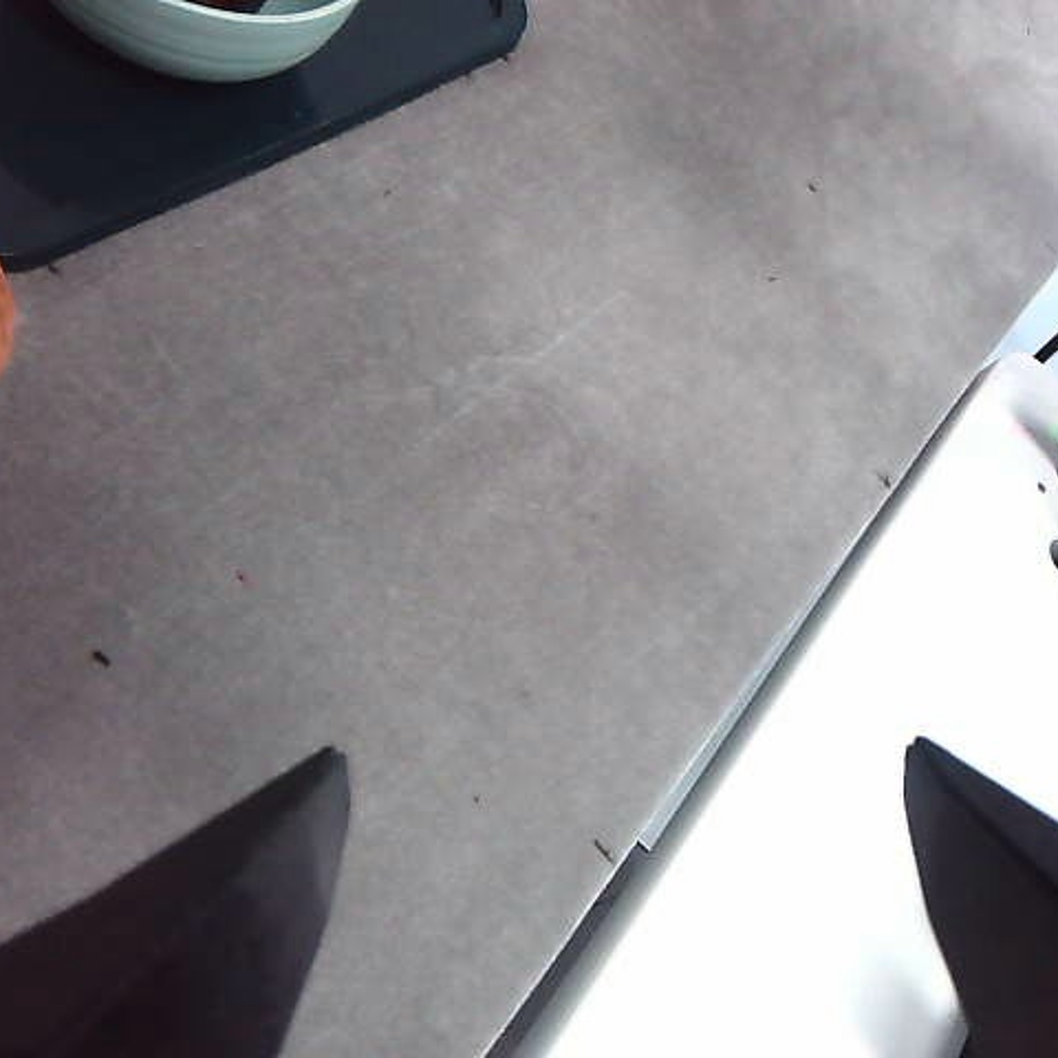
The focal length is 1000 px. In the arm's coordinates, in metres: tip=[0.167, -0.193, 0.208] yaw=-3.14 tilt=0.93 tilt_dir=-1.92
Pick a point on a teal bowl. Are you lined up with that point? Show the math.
Teal bowl: at (179, 38)
Spot straight below the gripper: (338, 941)
Gap right in the image ≈ -0.092 m
Gap up in the image ≈ 0.241 m
Image right, in the arm's axes = (cos(yaw), sin(yaw)) = (cos(-3.14), sin(-3.14)) = (-1.000, -0.002)
Image up, in the arm's axes = (-sin(yaw), cos(yaw)) = (0.002, -1.000)
Move = gap right · image right + gap up · image up = -0.092 · (-1.000, -0.002) + 0.241 · (0.002, -1.000) = (0.092, -0.241) m
Goal = tip + move = (0.167, -0.193) + (0.092, -0.241) = (0.259, -0.434) m
Length of the move = √(0.092² + (-0.241)²) = 0.258 m
Lined up (within 0.02 m)? 0.258 ≥ 0.02, so no
